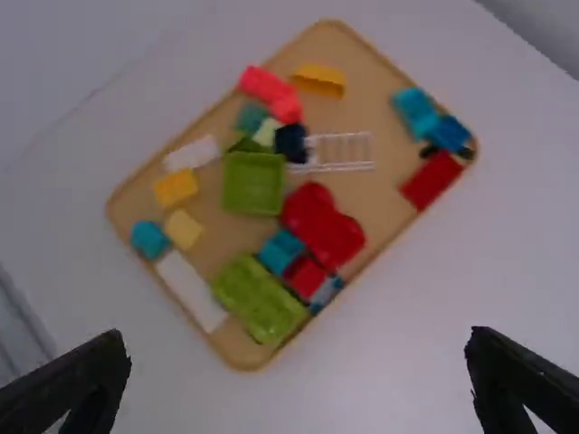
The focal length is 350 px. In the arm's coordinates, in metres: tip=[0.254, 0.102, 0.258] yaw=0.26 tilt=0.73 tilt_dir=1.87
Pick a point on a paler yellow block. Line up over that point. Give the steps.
Paler yellow block: pixel (185, 231)
Going straight down, the gripper lands at: (307, 325)
Gap right in the image ≈ -0.135 m
Gap up in the image ≈ 0.101 m
Image right, in the arm's axes = (cos(yaw), sin(yaw)) = (cos(0.26), sin(0.26)) = (0.966, 0.257)
Image up, in the arm's axes = (-sin(yaw), cos(yaw)) = (-0.257, 0.966)
Move = gap right × image right + gap up × image up = -0.135 × (0.966, 0.257) + 0.101 × (-0.257, 0.966) = (-0.156, 0.063) m
Goal = tip + move = (0.254, 0.102) + (-0.156, 0.063) = (0.098, 0.165) m
Distance to move = √((-0.156)² + 0.063²) = 0.168 m
Lined up before moving (within 0.02 m)? 0.168 ≥ 0.02, so no
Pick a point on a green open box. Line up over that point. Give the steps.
Green open box: pixel (254, 184)
Going straight down, the gripper lands at: (307, 325)
Gap right in the image ≈ -0.055 m
Gap up in the image ≈ 0.145 m
Image right, in the arm's axes = (cos(yaw), sin(yaw)) = (cos(0.26), sin(0.26)) = (0.966, 0.257)
Image up, in the arm's axes = (-sin(yaw), cos(yaw)) = (-0.257, 0.966)
Move = gap right × image right + gap up × image up = -0.055 × (0.966, 0.257) + 0.145 × (-0.257, 0.966) = (-0.090, 0.126) m
Goal = tip + move = (0.254, 0.102) + (-0.090, 0.126) = (0.164, 0.228) m
Distance to move = √((-0.090)² + 0.126²) = 0.155 m
Lined up before moving (within 0.02 m)? 0.155 ≥ 0.02, so no
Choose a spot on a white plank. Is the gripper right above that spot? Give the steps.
White plank: pixel (192, 289)
Going straight down, the gripper lands at: (307, 325)
Gap right in the image ≈ -0.125 m
Gap up in the image ≈ 0.039 m
Image right, in the arm's axes = (cos(yaw), sin(yaw)) = (cos(0.26), sin(0.26)) = (0.966, 0.257)
Image up, in the arm's axes = (-sin(yaw), cos(yaw)) = (-0.257, 0.966)
Move = gap right × image right + gap up × image up = -0.125 × (0.966, 0.257) + 0.039 × (-0.257, 0.966) = (-0.131, 0.006) m
Goal = tip + move = (0.254, 0.102) + (-0.131, 0.006) = (0.123, 0.108) m
Distance to move = √((-0.131)² + 0.006²) = 0.131 m
Lined up (within 0.02 m)? 0.131 ≥ 0.02, so no
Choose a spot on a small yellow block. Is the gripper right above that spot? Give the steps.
Small yellow block: pixel (176, 188)
Going straight down, the gripper lands at: (307, 325)
Gap right in the image ≈ -0.145 m
Gap up in the image ≈ 0.148 m
Image right, in the arm's axes = (cos(yaw), sin(yaw)) = (cos(0.26), sin(0.26)) = (0.966, 0.257)
Image up, in the arm's axes = (-sin(yaw), cos(yaw)) = (-0.257, 0.966)
Move = gap right × image right + gap up × image up = -0.145 × (0.966, 0.257) + 0.148 × (-0.257, 0.966) = (-0.178, 0.106) m
Goal = tip + move = (0.254, 0.102) + (-0.178, 0.106) = (0.076, 0.208) m
Distance to move = √((-0.178)² + 0.106²) = 0.207 m
Lined up (within 0.02 m)? 0.207 ≥ 0.02, so no
